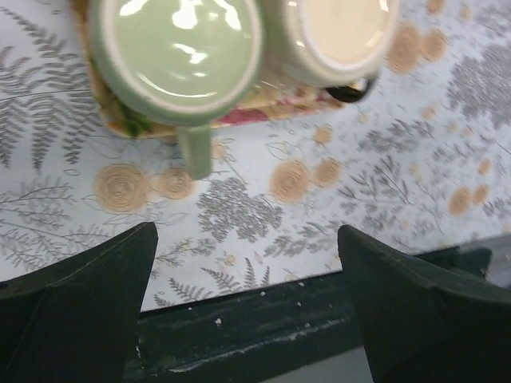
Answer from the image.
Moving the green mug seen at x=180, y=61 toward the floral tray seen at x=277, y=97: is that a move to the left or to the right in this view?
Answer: right
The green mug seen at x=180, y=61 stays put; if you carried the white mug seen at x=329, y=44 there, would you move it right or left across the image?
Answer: left
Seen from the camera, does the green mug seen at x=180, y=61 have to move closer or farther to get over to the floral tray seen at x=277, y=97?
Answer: farther
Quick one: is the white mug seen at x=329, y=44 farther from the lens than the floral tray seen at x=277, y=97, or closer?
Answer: closer
